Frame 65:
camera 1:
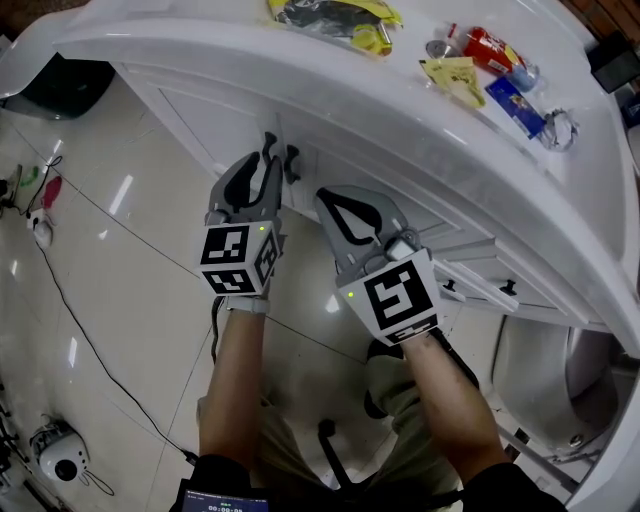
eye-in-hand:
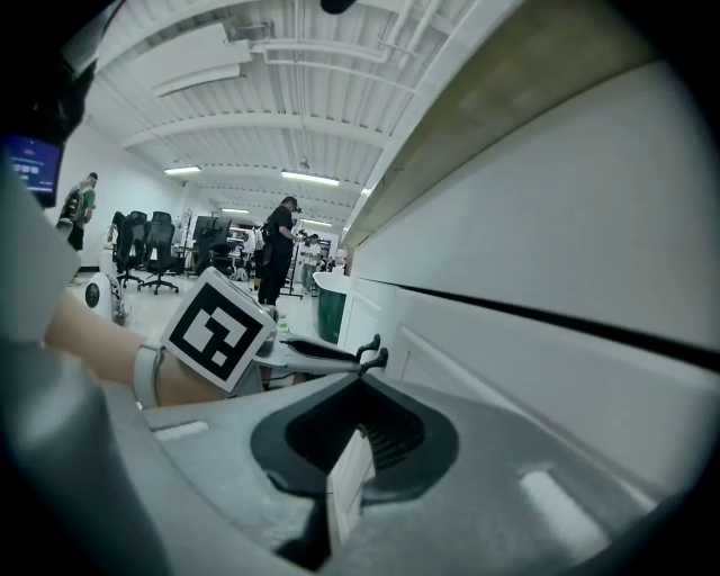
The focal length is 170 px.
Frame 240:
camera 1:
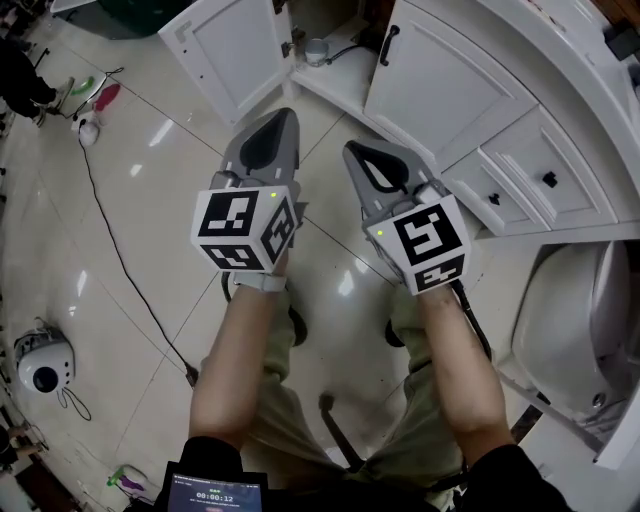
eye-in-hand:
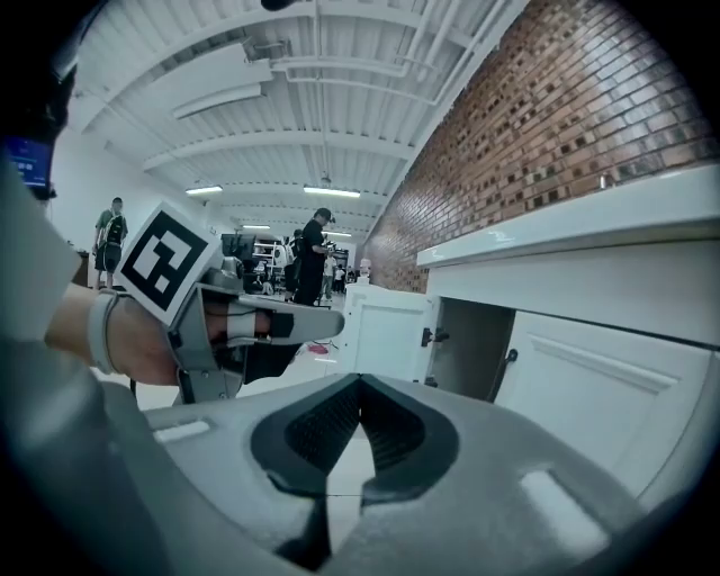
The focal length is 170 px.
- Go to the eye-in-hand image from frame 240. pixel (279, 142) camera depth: 201.5cm
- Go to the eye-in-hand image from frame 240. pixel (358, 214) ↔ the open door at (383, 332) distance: 453.9cm
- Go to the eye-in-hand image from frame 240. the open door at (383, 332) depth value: 49.4cm
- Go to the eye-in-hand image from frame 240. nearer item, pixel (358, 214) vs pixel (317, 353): Pixel (317, 353)
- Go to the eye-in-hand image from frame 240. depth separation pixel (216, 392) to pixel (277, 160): 256.2cm
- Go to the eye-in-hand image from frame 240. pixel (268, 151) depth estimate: 238.1cm
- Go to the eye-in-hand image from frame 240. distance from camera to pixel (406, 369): 50.8cm
